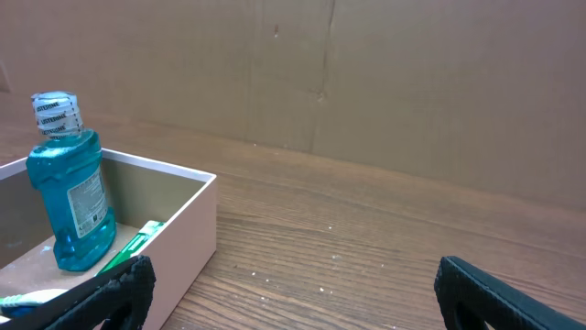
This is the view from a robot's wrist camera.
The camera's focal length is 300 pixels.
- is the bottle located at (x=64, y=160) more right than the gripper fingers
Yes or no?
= no
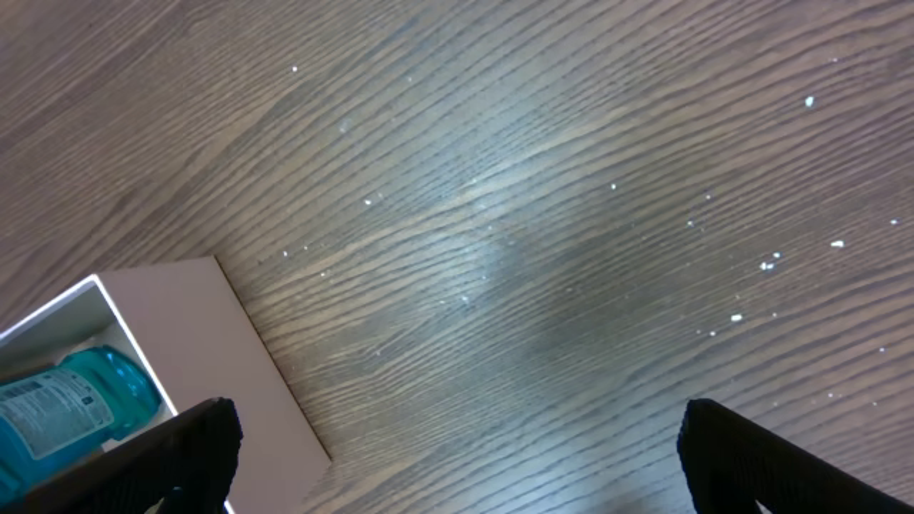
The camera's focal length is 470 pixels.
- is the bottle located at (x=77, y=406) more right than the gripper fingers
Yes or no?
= no
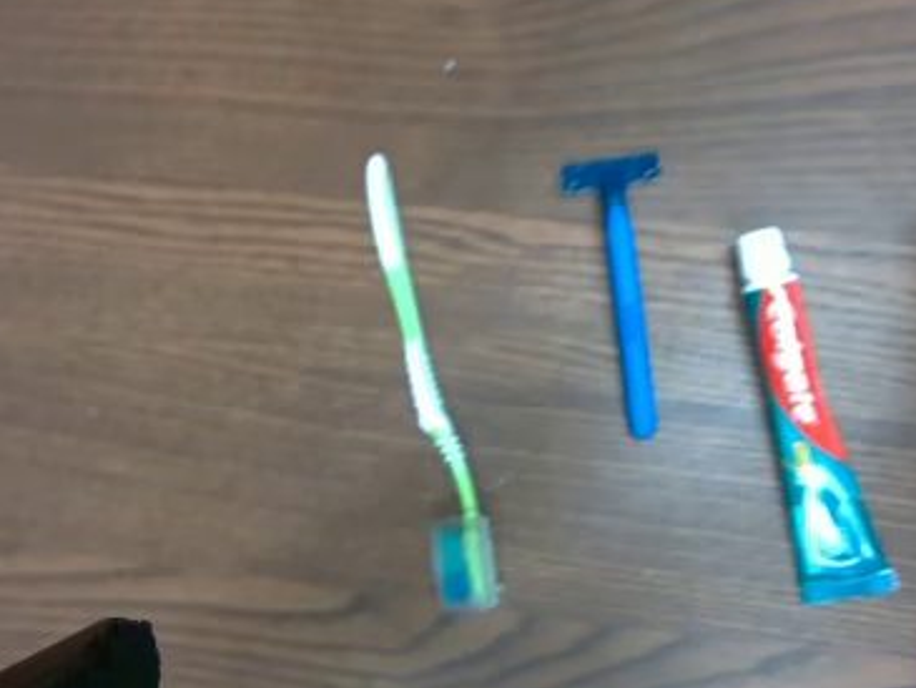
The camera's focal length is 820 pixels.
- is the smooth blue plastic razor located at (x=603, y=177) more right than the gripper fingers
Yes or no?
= yes
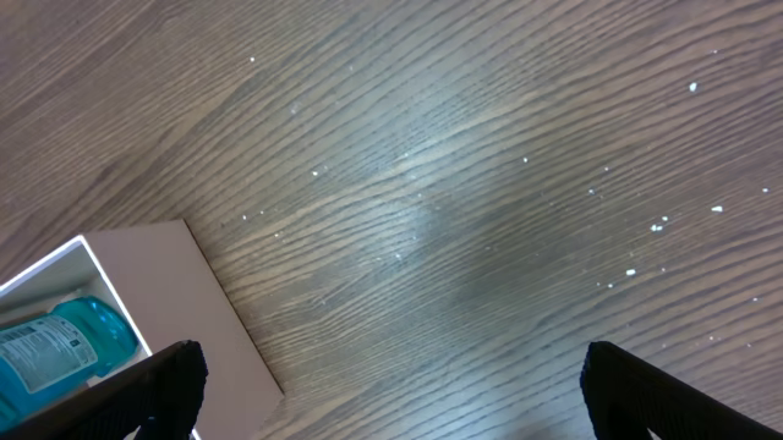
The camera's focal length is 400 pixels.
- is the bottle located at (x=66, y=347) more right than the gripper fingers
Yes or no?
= no
